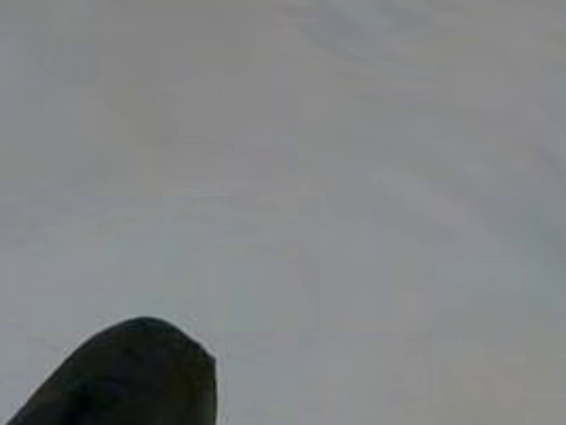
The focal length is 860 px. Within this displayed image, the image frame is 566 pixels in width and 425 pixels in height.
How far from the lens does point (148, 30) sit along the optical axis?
0.474m

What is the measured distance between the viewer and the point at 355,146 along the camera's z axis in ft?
1.215

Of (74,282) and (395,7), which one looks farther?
(395,7)

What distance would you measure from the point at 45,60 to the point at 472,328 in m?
0.277

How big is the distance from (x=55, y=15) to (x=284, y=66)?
0.142 metres

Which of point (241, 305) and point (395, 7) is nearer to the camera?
point (241, 305)

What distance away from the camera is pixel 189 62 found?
444 mm

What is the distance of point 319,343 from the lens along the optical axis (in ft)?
0.941

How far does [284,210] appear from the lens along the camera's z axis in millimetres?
343

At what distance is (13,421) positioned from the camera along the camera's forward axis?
8.5 cm

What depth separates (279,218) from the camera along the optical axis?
34.0 cm

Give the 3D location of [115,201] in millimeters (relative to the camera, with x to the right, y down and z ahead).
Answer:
(-66, -3, 362)

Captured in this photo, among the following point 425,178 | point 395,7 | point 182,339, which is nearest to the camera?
point 182,339

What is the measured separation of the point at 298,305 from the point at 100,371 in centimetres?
21.5

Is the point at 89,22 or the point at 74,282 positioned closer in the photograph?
the point at 74,282

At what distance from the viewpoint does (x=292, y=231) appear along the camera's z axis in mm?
333

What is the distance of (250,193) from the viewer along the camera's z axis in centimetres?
35.4

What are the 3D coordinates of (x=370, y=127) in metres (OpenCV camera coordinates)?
(0.039, -0.036, 0.380)

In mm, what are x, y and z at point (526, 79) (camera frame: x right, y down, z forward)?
(114, -62, 395)

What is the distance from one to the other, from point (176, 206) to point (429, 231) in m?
0.102

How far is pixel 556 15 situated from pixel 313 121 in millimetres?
149

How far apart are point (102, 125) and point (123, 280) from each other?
10.5 cm

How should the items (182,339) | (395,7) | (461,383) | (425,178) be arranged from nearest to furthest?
(182,339) → (461,383) → (425,178) → (395,7)
